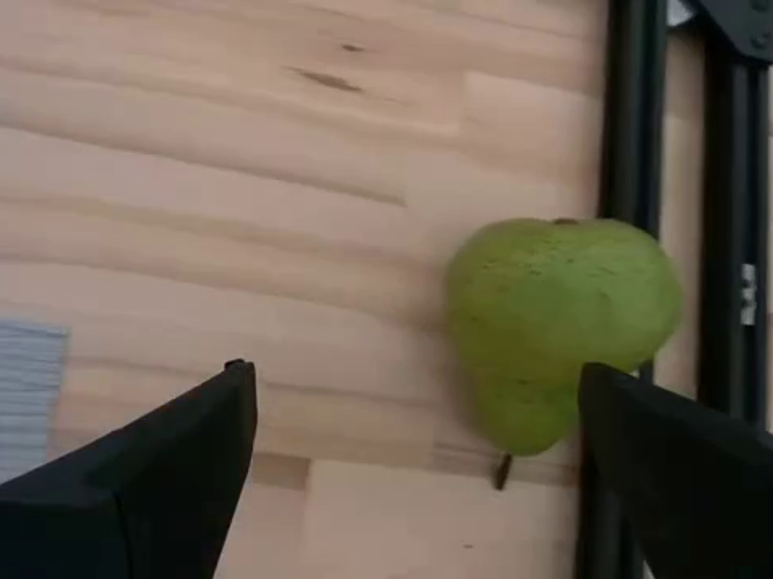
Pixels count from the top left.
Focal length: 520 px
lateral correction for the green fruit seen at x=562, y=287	right
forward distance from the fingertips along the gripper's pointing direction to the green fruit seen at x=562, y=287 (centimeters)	6.3
